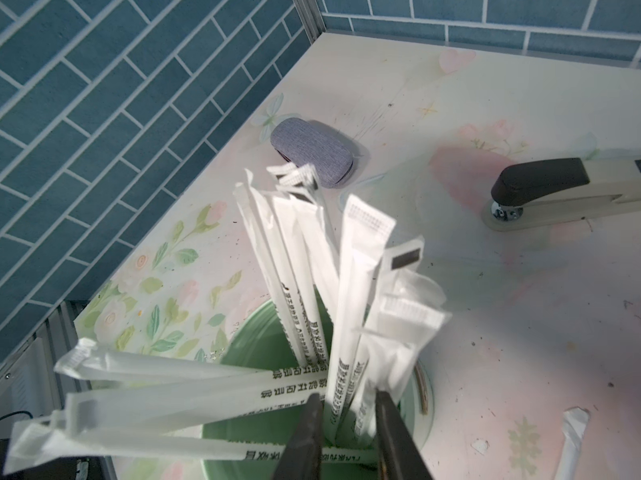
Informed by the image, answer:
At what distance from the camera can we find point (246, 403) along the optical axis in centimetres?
14.4

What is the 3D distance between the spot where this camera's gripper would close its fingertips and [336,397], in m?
0.011

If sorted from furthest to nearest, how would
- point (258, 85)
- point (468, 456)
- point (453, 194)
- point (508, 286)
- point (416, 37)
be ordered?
point (258, 85) → point (416, 37) → point (453, 194) → point (508, 286) → point (468, 456)

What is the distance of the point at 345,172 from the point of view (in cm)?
36.2

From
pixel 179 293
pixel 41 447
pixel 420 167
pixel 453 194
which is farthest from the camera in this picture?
pixel 179 293

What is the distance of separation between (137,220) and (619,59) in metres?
0.778

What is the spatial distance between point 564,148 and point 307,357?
0.331m

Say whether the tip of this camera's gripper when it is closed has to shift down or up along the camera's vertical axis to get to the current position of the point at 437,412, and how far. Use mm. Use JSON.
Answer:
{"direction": "down", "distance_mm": 86}

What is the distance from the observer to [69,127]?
44.5cm

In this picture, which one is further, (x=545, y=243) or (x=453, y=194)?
(x=453, y=194)

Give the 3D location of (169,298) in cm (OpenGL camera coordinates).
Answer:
(-22.7, -8.3, -42.7)

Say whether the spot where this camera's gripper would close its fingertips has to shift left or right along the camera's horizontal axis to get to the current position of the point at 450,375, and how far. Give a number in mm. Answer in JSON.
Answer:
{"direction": "right", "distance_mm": 109}

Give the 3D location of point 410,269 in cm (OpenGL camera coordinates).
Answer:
(2.5, -0.8, -7.1)

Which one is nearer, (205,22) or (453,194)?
(453,194)

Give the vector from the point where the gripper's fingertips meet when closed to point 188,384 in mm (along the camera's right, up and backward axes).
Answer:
(-69, -9, -35)

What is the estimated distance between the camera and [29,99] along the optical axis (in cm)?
40.9

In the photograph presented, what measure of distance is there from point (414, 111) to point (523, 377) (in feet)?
1.088

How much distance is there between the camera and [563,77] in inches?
12.15

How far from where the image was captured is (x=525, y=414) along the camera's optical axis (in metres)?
0.198

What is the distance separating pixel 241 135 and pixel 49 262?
385mm

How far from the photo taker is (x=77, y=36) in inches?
16.28

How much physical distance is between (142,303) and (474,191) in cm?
49.8

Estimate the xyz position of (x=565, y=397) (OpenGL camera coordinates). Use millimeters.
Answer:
(191, -114, -192)

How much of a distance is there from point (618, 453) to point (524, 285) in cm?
12.3

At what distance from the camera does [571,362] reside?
199mm

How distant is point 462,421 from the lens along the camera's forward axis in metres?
0.213
